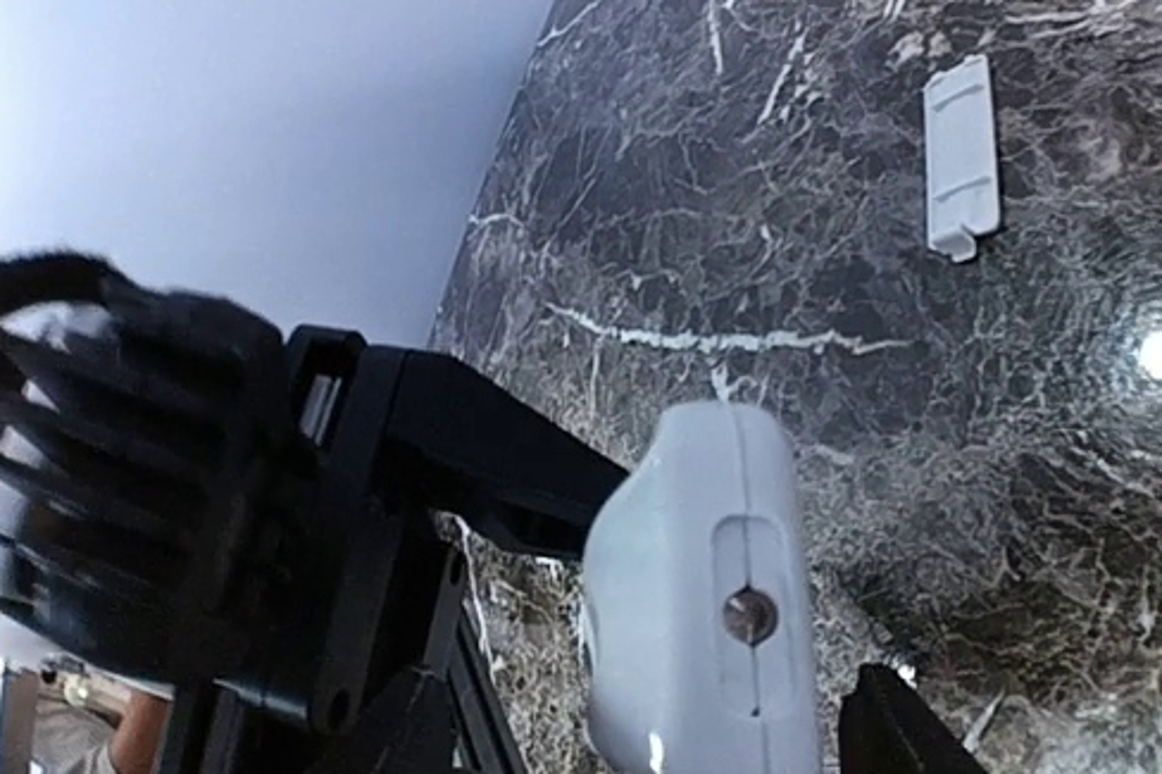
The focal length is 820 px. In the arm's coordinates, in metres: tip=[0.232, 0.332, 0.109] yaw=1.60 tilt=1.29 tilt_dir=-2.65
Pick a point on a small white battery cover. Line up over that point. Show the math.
Small white battery cover: at (960, 155)
Spot straight below the gripper: (1065, 690)
Offset right in the image ≈ 0.005 m (measured parallel to the ground, though from here the point appears left of the landing spot)
Offset up in the image ≈ 0.139 m
Image right, in the arm's axes = (cos(yaw), sin(yaw)) = (cos(1.60), sin(1.60)) = (-0.029, 1.000)
Image up, in the arm's axes = (-sin(yaw), cos(yaw)) = (-1.000, -0.029)
Move = offset right × image right + offset up × image up = 0.005 × (-0.029, 1.000) + 0.139 × (-1.000, -0.029) = (-0.139, 0.001) m
Target = tip + move = (0.232, 0.332) + (-0.139, 0.001) = (0.093, 0.333) m
Length of the move = √((-0.139)² + 0.001²) = 0.139 m
Lined up before the move (within 0.02 m)? 0.139 ≥ 0.02, so no
